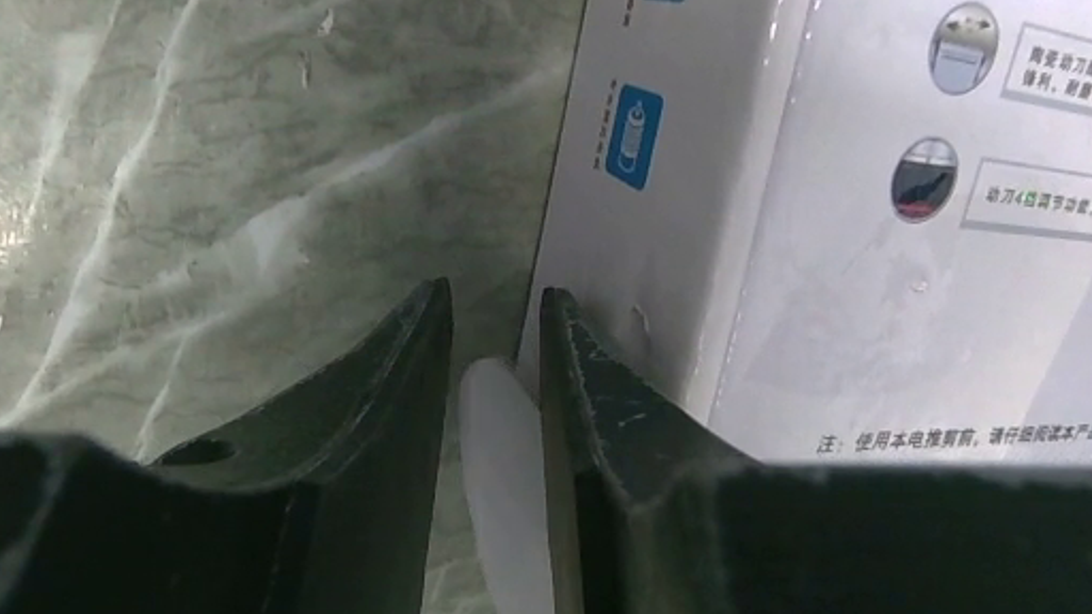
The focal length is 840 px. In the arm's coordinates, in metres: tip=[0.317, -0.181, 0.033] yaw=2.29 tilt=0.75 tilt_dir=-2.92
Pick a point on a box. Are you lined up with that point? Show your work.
Box: pixel (884, 190)
Spot straight below the gripper: (457, 270)
Error right in the picture ~ 0.046 m
Error up in the picture ~ 0.026 m
Picture right, in the arm's axes = (cos(yaw), sin(yaw)) = (cos(2.29), sin(2.29)) = (-0.659, 0.752)
Picture up, in the arm's axes = (-sin(yaw), cos(yaw)) = (-0.752, -0.659)
Move = error right * picture right + error up * picture up = 0.046 * (-0.659, 0.752) + 0.026 * (-0.752, -0.659) = (-0.050, 0.017) m
Target = tip + move = (0.317, -0.181) + (-0.050, 0.017) = (0.267, -0.164) m
Length of the move = sqrt((-0.050)**2 + 0.017**2) = 0.053 m
Lined up (within 0.02 m)? 0.053 >= 0.02, so no
